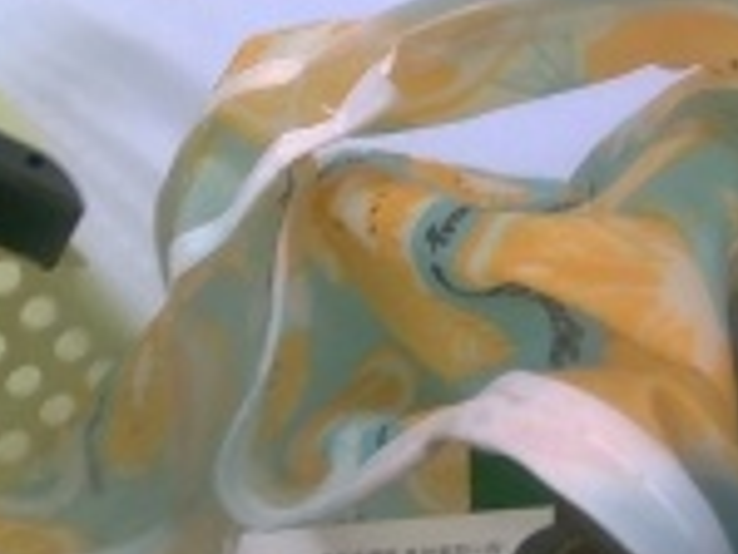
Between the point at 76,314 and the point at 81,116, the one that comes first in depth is the point at 76,314.
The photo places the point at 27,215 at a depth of 21.0 cm.
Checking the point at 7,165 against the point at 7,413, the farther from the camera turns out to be the point at 7,413.
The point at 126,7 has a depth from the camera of 49.2 cm.
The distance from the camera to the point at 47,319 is 30.7 cm.
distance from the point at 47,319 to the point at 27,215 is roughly 10.2 cm
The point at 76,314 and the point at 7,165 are 11.1 cm apart.
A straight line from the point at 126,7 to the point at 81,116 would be 6.5 cm long.
